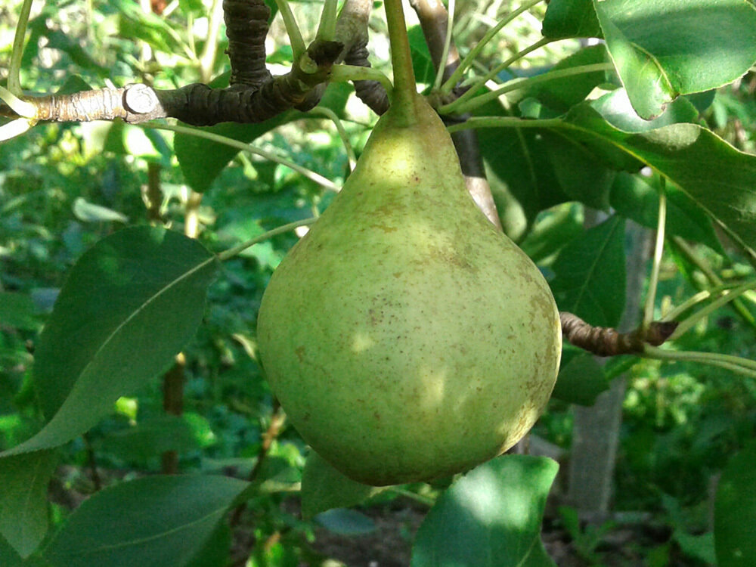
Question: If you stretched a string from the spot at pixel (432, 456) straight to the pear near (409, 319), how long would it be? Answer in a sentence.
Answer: The segment joining the spot at pixel (432, 456) and the pear near (409, 319) has a length of 3.3 cm.

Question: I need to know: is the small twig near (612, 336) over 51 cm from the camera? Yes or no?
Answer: no

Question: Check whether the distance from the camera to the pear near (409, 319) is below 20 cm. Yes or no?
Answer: no

